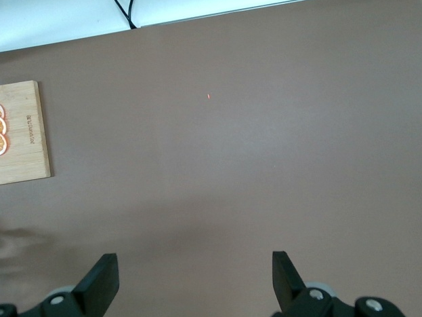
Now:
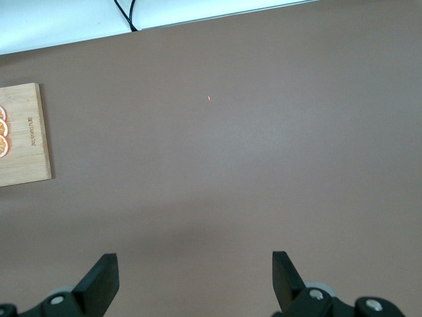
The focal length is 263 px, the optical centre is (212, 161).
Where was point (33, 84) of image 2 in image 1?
[32, 82]
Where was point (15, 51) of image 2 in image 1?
[14, 49]
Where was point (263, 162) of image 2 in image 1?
[262, 160]
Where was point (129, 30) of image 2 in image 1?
[128, 28]
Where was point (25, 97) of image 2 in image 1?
[24, 95]
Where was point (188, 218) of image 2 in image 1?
[188, 216]
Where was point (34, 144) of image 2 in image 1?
[32, 142]
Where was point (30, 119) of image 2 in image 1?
[28, 117]
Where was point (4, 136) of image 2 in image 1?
[2, 134]
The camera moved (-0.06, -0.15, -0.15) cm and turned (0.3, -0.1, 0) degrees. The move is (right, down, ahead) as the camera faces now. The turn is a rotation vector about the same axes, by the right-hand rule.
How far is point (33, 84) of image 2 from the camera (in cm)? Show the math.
Match in image 1: (32, 82)
Lens distortion: small
Without the rotation = (32, 82) rotated by (-0.3, 0.1, 0) degrees = (33, 84)
Parallax in x = 33 - 33 = 0 px, too small to triangulate
Estimated depth ~ 63.5 cm
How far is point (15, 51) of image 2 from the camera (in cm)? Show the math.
Match in image 1: (14, 49)
Lens distortion: small
Without the rotation = (14, 49) rotated by (-0.3, 0.1, 0) degrees = (15, 51)
Parallax in x = 15 - 15 = 0 px, too small to triangulate
Estimated depth ~ 64.9 cm
